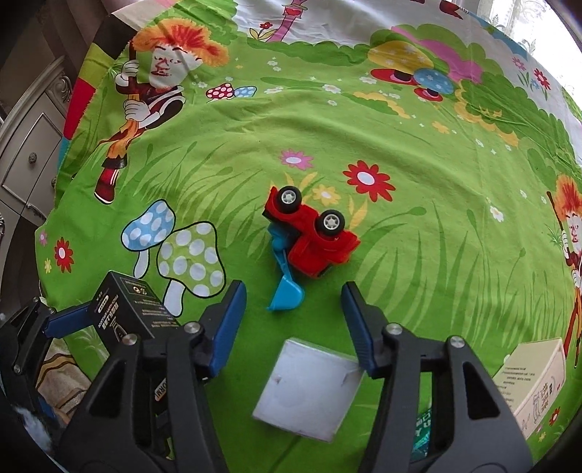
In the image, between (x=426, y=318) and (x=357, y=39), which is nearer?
(x=426, y=318)

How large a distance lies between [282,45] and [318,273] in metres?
0.29

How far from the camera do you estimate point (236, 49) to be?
0.736ft

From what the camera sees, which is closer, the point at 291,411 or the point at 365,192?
the point at 291,411

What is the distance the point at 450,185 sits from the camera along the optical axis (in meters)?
0.15

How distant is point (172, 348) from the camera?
0.200 feet

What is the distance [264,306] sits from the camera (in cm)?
12.7

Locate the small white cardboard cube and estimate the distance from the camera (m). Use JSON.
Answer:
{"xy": [309, 389], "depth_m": 0.078}

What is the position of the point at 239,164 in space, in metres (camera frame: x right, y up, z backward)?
(-0.043, 0.049, -0.169)

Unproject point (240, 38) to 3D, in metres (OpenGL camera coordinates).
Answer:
(-0.075, 0.262, -0.223)

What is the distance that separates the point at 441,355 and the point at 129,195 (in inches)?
9.61

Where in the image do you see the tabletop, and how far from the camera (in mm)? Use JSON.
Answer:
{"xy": [418, 164], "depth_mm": 161}

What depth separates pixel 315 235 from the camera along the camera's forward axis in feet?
0.36

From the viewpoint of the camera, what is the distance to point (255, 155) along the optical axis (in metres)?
0.17

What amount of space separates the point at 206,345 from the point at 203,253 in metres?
0.08

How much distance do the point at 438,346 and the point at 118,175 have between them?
0.884 ft

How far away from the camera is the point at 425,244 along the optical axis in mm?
134

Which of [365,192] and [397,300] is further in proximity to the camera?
[365,192]

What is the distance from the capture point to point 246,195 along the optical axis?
0.513 feet
